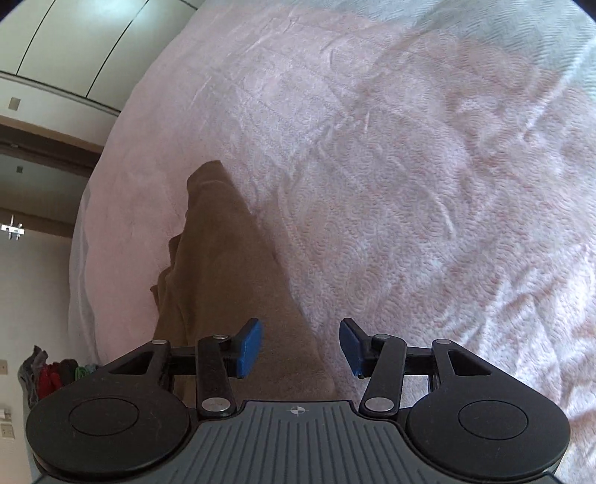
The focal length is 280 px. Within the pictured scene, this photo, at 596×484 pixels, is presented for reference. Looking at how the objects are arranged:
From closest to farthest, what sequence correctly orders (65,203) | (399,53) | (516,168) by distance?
(516,168) → (399,53) → (65,203)

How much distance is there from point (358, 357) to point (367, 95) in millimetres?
179

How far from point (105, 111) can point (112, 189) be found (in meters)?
1.414

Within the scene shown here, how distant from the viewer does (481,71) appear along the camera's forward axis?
0.409ft

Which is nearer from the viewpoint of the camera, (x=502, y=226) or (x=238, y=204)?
(x=502, y=226)

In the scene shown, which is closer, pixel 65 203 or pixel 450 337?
pixel 450 337

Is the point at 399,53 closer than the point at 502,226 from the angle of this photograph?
No

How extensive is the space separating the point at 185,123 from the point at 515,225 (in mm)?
411

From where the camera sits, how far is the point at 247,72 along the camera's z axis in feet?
0.909

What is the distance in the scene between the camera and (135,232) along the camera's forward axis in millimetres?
412

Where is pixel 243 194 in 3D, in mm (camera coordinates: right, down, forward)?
(-49, -59, 241)

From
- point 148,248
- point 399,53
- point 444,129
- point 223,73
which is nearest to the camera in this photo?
point 444,129

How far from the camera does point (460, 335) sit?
0.117 m

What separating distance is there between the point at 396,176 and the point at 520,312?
0.104 meters

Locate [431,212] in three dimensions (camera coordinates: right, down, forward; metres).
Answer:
(0.072, -0.026, 0.137)

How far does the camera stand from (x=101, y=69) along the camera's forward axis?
107.9 cm

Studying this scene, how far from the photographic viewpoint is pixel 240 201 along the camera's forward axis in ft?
0.763

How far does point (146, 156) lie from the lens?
43.1 cm

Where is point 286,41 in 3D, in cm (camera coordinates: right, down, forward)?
(-1.4, -25.2, 24.6)

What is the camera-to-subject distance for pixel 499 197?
0.370ft

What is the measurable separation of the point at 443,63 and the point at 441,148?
79 mm

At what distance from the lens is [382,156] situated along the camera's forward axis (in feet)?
0.529

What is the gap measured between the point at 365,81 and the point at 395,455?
0.224 meters
